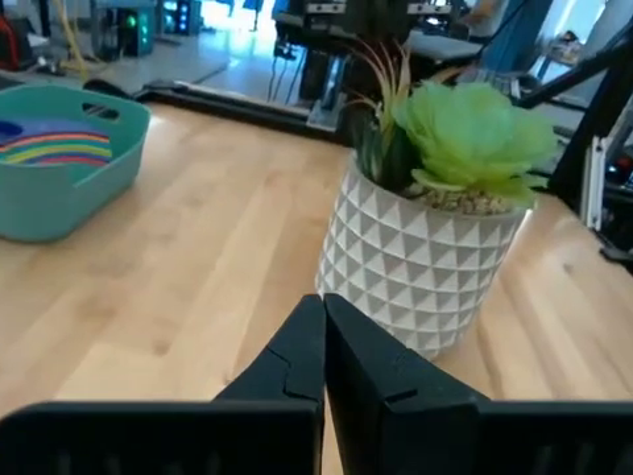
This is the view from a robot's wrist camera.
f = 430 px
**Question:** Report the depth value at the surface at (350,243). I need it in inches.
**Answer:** I'd estimate 11.8in.

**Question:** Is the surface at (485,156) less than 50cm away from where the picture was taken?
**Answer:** yes

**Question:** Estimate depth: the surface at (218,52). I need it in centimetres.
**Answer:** Around 482.0cm.

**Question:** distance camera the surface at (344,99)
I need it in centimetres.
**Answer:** I'd say 73.5cm.

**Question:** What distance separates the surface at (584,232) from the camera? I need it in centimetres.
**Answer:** Its depth is about 62.4cm.

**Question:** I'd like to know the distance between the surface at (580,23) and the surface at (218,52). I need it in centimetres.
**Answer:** It's about 387.1cm.

